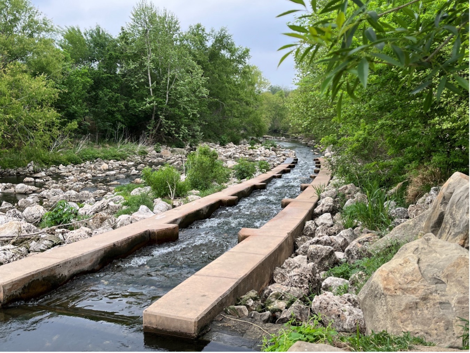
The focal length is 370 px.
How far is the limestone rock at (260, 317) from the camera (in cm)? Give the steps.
Opposite edges: (247, 316), (272, 317)
Real span ≈ 22.8 cm
Span in the image = sqrt((272 - 247)^2 + (317 - 316)^2) = 25 px
Depth = focal length * real span / span in the image = 370 * 22.8 / 25 = 337.4 cm
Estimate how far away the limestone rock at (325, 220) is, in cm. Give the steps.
Opposite edges: (314, 219), (332, 219)
Real span ≈ 33.4 cm
Span in the image = 332 - 314 = 18 px
Depth = focal length * real span / span in the image = 370 * 33.4 / 18 = 686.6 cm
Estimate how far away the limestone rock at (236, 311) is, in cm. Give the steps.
Opposite edges: (224, 311), (248, 310)
Real span ≈ 23.0 cm
Span in the image = sqrt((248 - 224)^2 + (311 - 310)^2) = 24 px
Depth = focal length * real span / span in the image = 370 * 23.0 / 24 = 354.6 cm
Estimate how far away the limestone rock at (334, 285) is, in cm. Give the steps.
Opposite edges: (324, 280), (347, 285)
Real span ≈ 26.2 cm
Span in the image = sqrt((347 - 324)^2 + (285 - 280)^2) = 24 px
Depth = focal length * real span / span in the image = 370 * 26.2 / 24 = 403.9 cm
